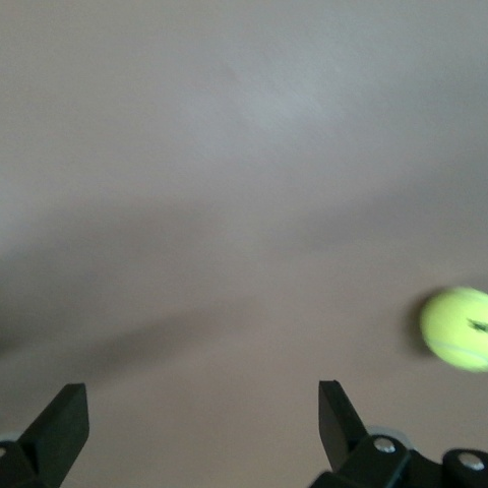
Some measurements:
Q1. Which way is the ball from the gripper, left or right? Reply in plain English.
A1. I'm going with right.

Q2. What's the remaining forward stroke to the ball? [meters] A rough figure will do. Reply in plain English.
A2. 0.15 m from the fingertips.

